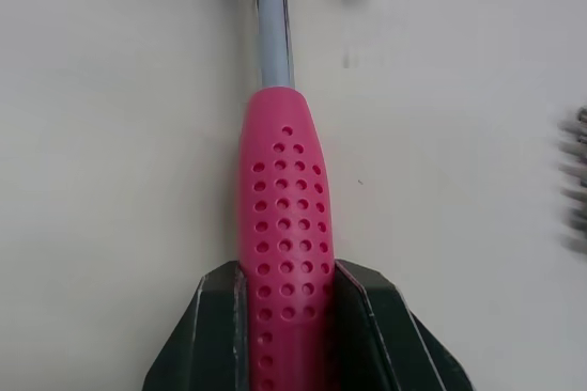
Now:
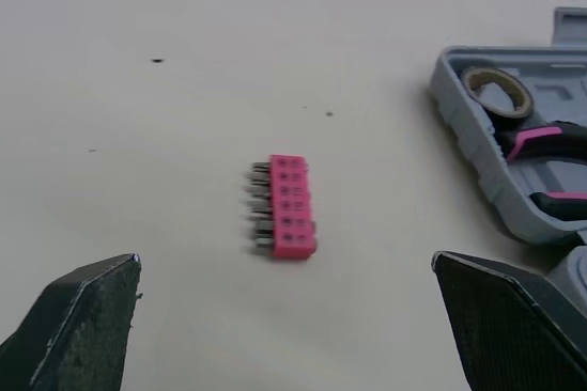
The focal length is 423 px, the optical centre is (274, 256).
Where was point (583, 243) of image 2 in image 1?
out of view
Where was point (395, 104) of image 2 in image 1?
out of view
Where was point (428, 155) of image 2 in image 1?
out of view
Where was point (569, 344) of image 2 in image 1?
on the gripper
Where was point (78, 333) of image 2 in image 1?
on the gripper
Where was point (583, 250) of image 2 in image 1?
out of view
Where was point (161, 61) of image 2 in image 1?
out of view
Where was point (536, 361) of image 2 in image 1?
on the gripper
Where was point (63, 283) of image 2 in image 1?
on the gripper
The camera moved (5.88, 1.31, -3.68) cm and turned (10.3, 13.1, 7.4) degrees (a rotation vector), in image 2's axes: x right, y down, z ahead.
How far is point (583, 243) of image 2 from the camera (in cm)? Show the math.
Match in image 1: out of view, so can't triangulate
Estimated depth ≈ 17.4 cm
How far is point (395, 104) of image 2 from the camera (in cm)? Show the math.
Match in image 1: out of view, so can't triangulate
Estimated depth ≈ 22.7 cm
